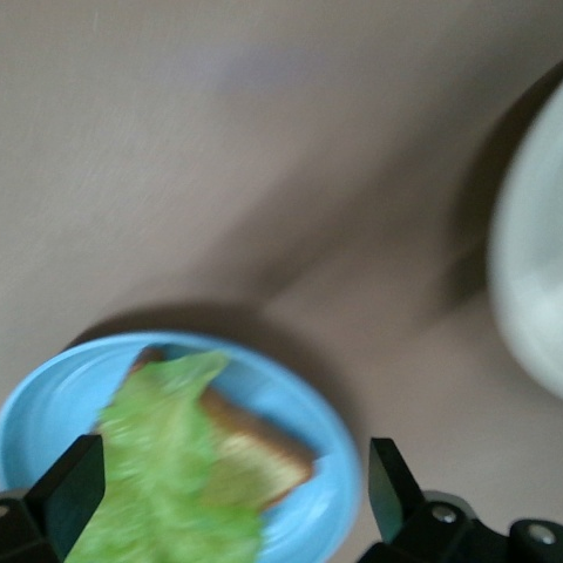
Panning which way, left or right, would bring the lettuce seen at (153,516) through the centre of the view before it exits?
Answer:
left
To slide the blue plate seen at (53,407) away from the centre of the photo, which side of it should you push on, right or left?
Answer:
right
